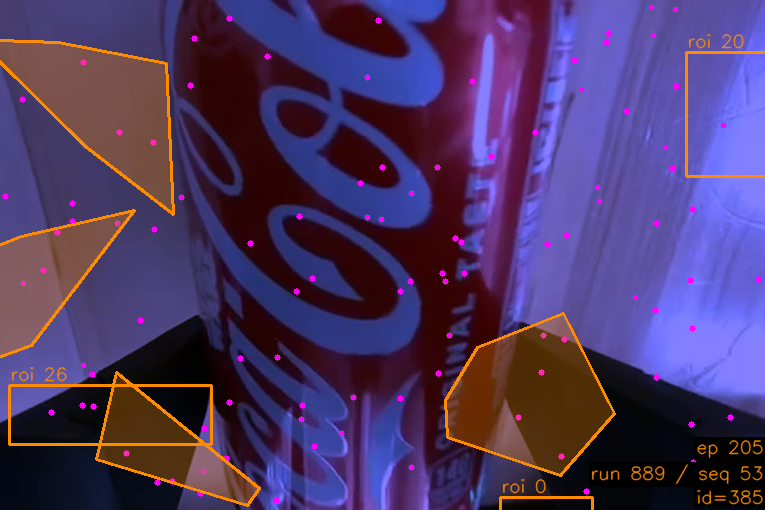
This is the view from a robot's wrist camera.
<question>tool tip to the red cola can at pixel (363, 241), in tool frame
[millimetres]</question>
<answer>5 millimeters to the left, 35 millimeters up and 36 millimeters back</answer>
